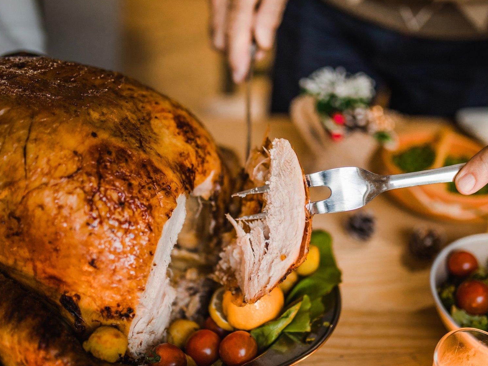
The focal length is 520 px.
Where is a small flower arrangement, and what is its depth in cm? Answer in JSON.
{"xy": [347, 104], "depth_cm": 64.7}
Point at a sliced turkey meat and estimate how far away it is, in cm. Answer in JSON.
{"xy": [270, 233], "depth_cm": 38.1}
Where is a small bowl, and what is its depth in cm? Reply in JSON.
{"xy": [439, 192], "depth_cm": 57.7}
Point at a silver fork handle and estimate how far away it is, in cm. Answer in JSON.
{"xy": [453, 170], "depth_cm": 38.4}
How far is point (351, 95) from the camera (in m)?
0.658
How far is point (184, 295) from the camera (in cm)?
44.0
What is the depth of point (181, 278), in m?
0.441
